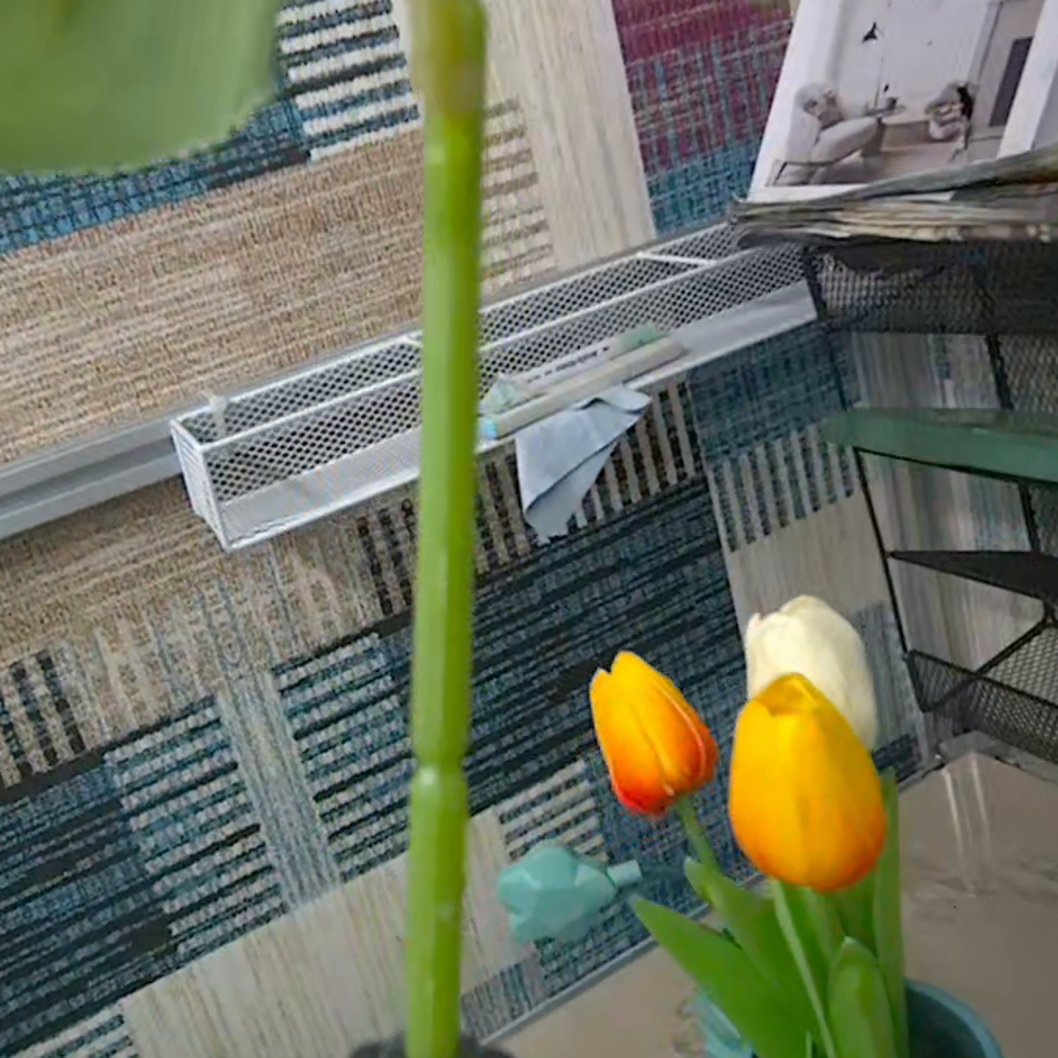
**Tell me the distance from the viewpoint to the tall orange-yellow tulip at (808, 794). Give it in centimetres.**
It's 23.6 cm away.

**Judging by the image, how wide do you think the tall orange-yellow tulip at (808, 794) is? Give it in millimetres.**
35 mm, roughly.

